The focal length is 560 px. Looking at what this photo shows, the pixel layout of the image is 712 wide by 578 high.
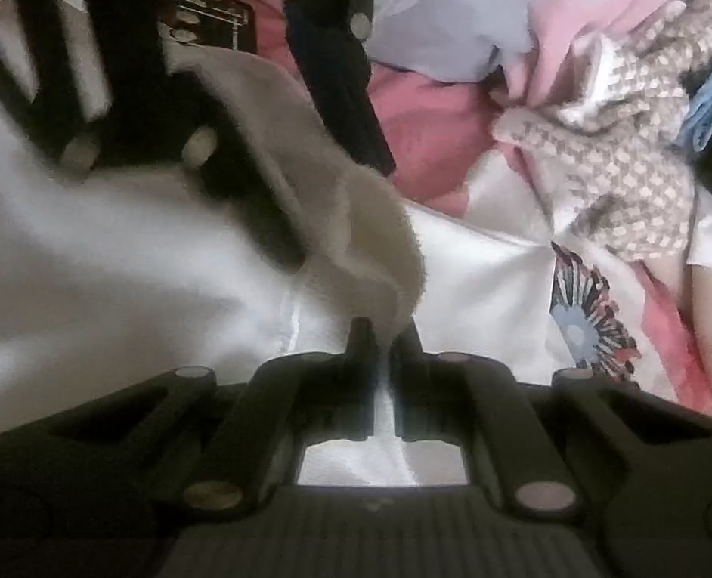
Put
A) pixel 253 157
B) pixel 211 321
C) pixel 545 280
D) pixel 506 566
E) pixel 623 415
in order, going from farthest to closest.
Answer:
pixel 545 280
pixel 211 321
pixel 253 157
pixel 623 415
pixel 506 566

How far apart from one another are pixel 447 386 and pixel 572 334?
0.845ft

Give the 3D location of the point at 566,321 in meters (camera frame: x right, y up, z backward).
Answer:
(0.129, -0.023, -0.331)

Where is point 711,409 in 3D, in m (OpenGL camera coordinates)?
(0.285, -0.109, -0.389)

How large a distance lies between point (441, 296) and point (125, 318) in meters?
0.146

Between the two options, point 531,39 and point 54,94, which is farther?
point 531,39

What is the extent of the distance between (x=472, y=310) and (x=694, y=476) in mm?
215

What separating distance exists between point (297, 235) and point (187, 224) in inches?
2.73

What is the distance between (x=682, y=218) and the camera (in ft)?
1.110

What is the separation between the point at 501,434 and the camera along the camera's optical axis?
0.240 ft

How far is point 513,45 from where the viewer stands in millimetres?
322

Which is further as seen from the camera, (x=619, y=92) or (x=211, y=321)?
(x=619, y=92)

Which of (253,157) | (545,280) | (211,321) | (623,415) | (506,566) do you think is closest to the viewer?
(506,566)

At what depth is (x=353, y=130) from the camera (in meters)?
0.155

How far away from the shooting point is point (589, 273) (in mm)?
364

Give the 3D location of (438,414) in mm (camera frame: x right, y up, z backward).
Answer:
(15, -23, -99)

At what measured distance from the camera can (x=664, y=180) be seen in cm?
32.1

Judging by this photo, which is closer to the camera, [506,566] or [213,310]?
[506,566]

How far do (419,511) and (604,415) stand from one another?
0.034 m

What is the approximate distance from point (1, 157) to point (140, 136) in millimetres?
103

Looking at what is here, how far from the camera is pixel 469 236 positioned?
28.1cm

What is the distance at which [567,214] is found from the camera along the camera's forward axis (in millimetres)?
357

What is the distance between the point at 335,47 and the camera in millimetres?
135
